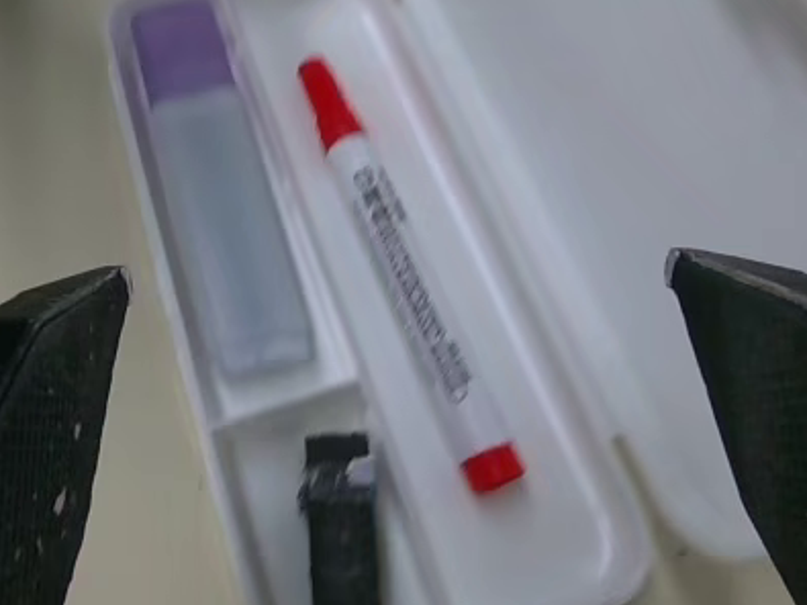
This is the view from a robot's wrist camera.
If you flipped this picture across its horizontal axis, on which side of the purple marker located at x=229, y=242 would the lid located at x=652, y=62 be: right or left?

right

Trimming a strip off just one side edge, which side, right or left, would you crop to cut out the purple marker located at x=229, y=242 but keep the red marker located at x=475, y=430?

left

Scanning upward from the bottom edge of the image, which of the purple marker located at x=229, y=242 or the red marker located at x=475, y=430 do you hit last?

the purple marker

